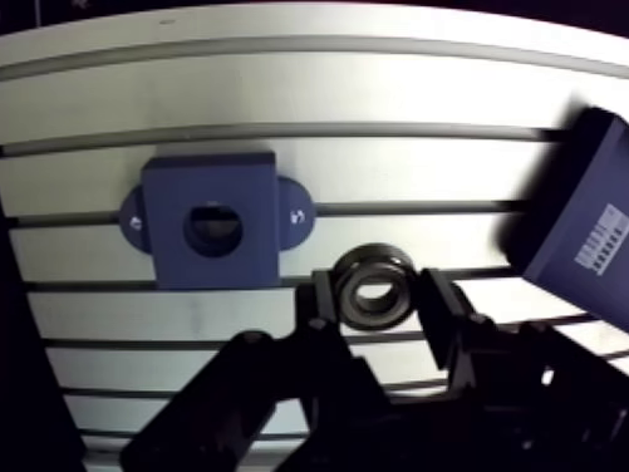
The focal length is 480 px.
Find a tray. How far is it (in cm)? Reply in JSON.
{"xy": [591, 176], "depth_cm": 25.7}
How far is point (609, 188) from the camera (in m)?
0.290
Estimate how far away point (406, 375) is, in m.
0.357
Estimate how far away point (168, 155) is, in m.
0.277
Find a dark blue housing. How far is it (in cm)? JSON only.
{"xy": [245, 188], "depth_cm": 26.2}
